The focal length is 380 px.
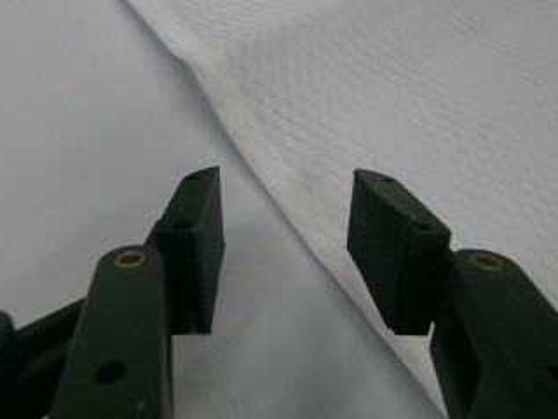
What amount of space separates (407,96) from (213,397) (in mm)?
144

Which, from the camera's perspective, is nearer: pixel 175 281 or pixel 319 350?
pixel 175 281

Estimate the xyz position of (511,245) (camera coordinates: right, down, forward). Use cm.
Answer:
(8.6, 1.3, 14.4)

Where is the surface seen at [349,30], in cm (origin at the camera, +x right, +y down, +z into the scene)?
(3.4, -8.8, 18.7)

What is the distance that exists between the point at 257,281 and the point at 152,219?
4.1 centimetres

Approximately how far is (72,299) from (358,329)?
0.09 meters

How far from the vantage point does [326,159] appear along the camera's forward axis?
0.15 meters

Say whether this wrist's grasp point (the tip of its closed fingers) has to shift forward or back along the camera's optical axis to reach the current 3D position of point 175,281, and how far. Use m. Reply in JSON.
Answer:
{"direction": "back", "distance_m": 0.034}

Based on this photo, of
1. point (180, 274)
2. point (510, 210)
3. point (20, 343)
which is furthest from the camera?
point (510, 210)

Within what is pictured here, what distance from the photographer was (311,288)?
0.411 feet

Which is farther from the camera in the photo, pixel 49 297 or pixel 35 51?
pixel 35 51

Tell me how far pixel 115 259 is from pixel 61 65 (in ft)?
0.39

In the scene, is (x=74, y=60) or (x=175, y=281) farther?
(x=74, y=60)

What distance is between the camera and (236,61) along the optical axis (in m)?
0.17

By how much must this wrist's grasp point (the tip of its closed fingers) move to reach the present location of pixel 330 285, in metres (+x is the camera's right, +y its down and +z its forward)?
(0.013, 0.018, 0.013)

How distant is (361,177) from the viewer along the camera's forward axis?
0.10m

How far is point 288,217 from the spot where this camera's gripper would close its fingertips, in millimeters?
22

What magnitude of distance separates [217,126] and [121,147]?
0.122 ft

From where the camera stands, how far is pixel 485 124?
0.17 m

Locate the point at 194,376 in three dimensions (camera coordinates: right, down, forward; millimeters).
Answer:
(-25, 48, 108)

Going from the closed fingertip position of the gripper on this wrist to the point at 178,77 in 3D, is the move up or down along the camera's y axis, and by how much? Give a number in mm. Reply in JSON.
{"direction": "up", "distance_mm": 63}

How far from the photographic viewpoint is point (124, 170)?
134 millimetres

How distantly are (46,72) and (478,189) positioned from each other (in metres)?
0.18

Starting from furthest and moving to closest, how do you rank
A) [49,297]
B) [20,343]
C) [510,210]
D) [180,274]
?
[510,210] → [49,297] → [180,274] → [20,343]

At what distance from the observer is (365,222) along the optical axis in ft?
0.33

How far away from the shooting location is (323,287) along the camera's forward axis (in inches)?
4.97

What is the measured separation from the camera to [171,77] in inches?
6.16
